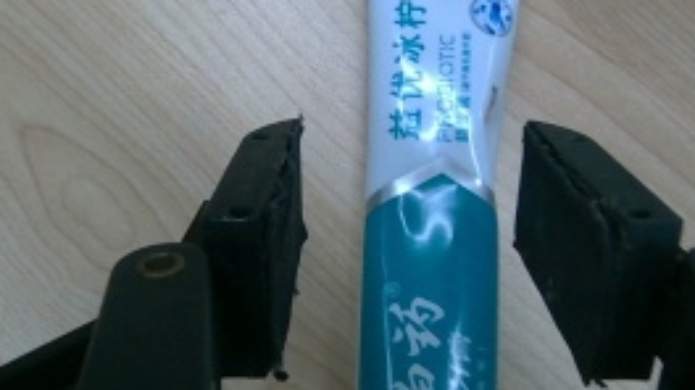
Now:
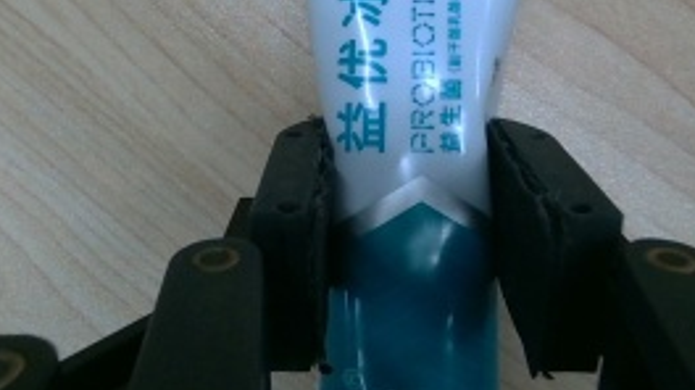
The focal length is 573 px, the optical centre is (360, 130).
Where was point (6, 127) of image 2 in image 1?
[153, 121]
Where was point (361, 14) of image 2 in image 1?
[407, 56]
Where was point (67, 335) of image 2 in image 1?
hidden
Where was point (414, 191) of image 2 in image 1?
[438, 165]
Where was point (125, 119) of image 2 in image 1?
[238, 121]
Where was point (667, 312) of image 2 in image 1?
on the gripper
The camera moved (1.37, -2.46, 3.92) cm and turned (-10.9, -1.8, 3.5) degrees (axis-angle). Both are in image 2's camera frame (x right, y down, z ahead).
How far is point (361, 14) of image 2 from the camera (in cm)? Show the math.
Match in image 1: (407, 56)
Lens distortion: small
Without the rotation = (407, 56) rotated by (10.9, 1.8, -3.5) degrees = (419, -63)
Disparity in y = -63 - 14 = -77 px
Pixels from centre = -63 - 130 = -193 px
Depth = (focal length * move down - pixels from centre * move ahead) / disparity = (573 * (-2.46) - (-193) * 3.92) / (-77) = (-1409.58 - (-756.56)) / (-77) = -653.02 / (-77) = 8.5 cm
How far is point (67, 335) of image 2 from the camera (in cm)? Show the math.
Match in image 1: hidden, so can't triangulate
Estimated depth ≈ 11.4 cm
